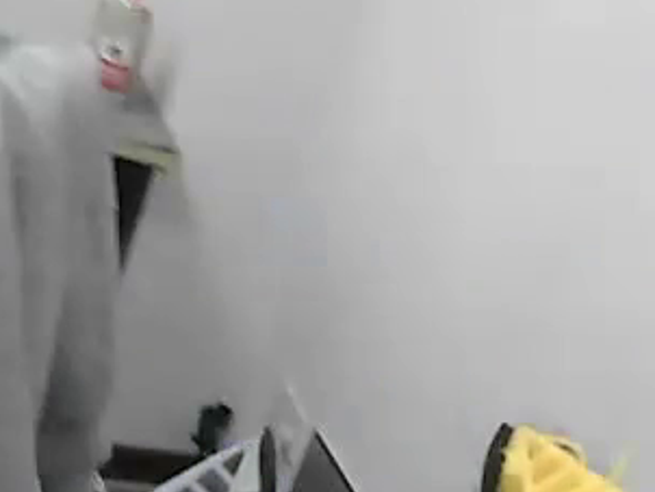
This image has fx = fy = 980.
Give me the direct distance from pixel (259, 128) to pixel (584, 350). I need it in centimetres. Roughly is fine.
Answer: I'd say 82cm.
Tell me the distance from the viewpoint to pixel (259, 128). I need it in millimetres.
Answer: 1636mm, roughly.
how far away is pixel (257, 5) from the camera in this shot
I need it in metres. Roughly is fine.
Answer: The camera is 1.58m from pixel (257, 5).
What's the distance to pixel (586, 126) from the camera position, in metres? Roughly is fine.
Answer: Roughly 0.98m.
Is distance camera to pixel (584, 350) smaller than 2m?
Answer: Yes
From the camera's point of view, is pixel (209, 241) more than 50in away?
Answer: Yes
